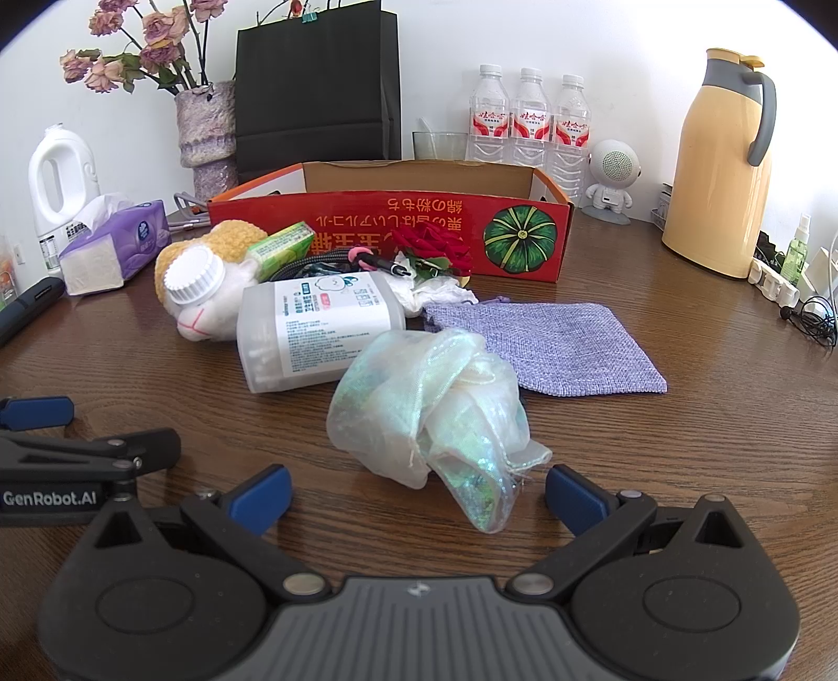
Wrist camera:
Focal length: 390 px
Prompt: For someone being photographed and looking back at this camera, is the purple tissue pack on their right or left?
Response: right

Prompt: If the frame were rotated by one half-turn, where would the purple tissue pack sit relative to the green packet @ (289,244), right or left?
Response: right

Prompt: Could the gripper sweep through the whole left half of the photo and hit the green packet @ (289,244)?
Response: yes

